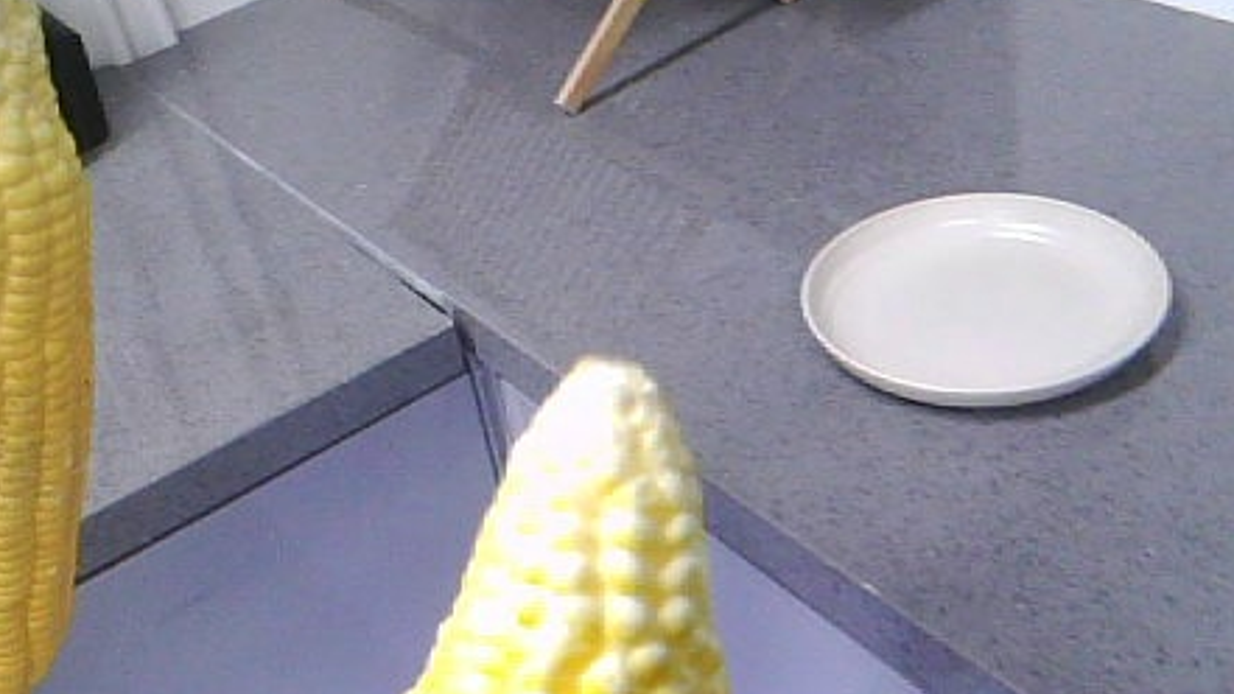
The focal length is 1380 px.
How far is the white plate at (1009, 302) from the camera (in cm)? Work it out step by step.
Real size ≈ 20.4 cm
Endpoints: (801, 302), (1173, 302)
Size in pixels = 1173 - 801 = 372 px
Depth = focal length × real size / size in pixels = 1380 × 20.4 / 372 = 75.7 cm
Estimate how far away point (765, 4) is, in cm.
120.3
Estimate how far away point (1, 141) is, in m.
0.212
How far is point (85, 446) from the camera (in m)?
0.264
